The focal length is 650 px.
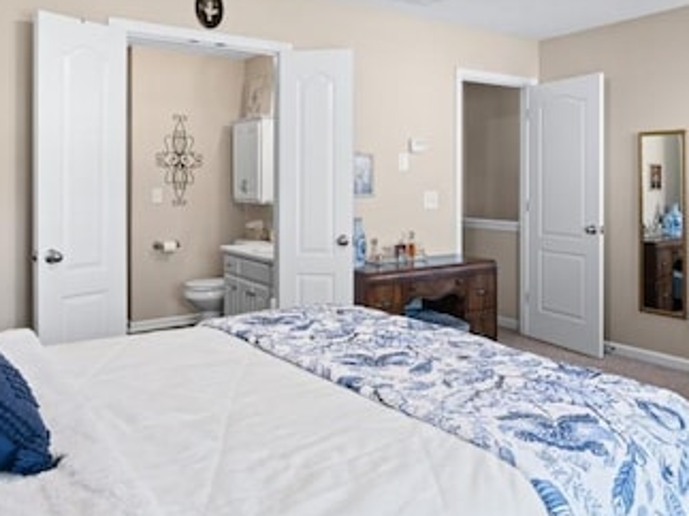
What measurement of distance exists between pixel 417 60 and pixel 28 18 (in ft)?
8.25

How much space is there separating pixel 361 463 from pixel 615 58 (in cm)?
438

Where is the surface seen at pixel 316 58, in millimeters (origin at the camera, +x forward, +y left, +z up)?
(3979, 163, 1242)

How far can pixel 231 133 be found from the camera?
5.98 m

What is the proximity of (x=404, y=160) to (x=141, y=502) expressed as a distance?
12.6 ft

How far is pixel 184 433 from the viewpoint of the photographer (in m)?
1.45

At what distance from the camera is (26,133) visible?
341 centimetres

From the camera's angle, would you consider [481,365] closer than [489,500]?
No

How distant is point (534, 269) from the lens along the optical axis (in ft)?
17.5

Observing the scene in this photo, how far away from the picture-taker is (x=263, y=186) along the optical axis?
216 inches

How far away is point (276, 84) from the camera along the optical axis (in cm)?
401

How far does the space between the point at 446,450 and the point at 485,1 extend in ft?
11.9

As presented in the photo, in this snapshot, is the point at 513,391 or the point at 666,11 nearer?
the point at 513,391

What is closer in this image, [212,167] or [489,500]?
[489,500]

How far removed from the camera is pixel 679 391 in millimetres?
3982

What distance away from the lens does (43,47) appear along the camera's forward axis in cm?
320

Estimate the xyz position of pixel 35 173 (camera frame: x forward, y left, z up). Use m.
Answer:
(3.28, 1.49, 0.42)

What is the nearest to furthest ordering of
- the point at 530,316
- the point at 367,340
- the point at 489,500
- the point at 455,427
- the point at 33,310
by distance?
1. the point at 489,500
2. the point at 455,427
3. the point at 367,340
4. the point at 33,310
5. the point at 530,316

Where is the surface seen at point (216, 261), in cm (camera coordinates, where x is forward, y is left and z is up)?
(609, 114, -1)

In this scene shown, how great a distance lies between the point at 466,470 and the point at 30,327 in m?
2.89

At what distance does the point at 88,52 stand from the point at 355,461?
2862 mm

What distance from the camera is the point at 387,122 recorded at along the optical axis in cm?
459

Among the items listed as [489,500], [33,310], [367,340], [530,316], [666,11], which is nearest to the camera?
[489,500]
